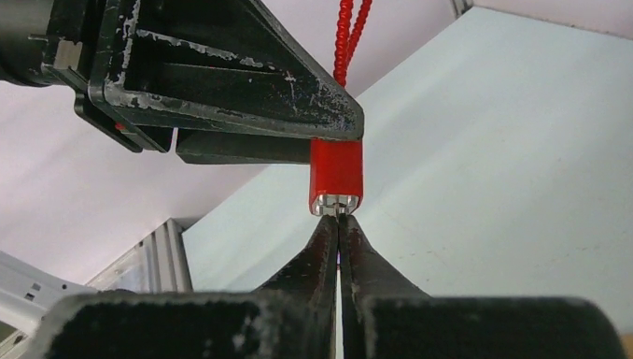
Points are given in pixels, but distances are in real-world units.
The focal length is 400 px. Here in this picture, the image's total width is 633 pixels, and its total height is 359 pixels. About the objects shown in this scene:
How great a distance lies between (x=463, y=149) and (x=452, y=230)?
131 mm

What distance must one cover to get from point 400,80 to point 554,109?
0.28m

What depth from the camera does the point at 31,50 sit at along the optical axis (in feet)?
0.49

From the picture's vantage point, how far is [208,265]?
0.65 metres

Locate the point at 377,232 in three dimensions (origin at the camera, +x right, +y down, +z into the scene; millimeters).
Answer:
(80, 69, 520)

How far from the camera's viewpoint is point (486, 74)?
608 millimetres

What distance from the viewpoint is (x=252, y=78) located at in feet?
0.45

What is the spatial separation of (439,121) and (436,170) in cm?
9.9

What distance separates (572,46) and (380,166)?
12.87 inches

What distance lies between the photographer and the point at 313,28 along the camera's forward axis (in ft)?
2.39

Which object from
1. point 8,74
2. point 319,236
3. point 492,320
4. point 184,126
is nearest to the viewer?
point 492,320

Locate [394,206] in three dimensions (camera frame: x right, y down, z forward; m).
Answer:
(0.105, 0.036, 0.533)

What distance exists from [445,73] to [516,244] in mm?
351

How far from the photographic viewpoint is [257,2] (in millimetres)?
141

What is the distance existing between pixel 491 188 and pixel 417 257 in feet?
0.40

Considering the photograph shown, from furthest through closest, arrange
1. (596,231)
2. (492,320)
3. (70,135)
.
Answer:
(70,135), (596,231), (492,320)

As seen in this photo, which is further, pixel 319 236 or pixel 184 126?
pixel 184 126

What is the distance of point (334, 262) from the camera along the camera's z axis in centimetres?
10.1

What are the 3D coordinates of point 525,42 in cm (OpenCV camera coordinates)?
(32.9, -21.6, 60.9)

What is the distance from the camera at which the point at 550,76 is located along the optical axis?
538 millimetres

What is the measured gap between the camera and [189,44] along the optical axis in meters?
0.13

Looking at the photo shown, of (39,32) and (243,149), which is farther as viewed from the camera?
(243,149)

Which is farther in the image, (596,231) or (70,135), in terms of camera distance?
(70,135)
